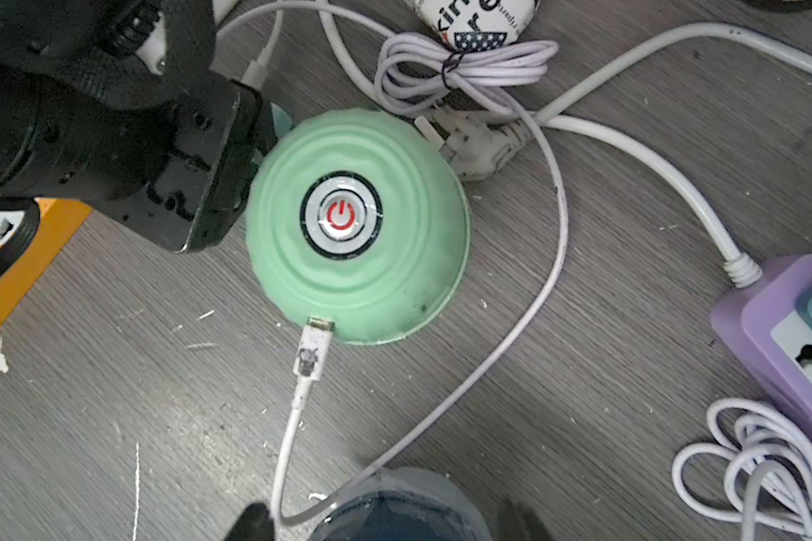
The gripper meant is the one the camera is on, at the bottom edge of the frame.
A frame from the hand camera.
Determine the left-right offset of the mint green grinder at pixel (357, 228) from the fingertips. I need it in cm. About 1.4 centimeters to the left, I think.
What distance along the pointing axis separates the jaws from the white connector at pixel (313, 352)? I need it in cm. 8.6 centimeters more.
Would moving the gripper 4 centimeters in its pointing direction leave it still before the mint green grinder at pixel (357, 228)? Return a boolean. true
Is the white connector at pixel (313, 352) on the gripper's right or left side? That's left.
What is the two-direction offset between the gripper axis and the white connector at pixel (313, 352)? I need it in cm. Go 2.9 centimeters to the left and 3.6 centimeters down.
